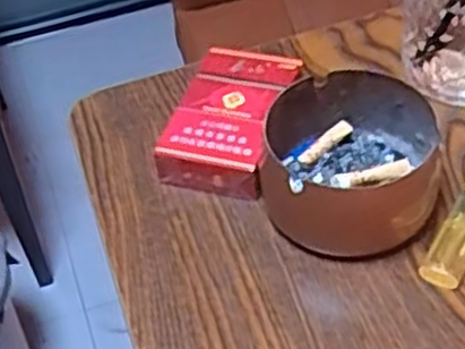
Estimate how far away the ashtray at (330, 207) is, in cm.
41.7
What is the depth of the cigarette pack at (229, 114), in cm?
46.1
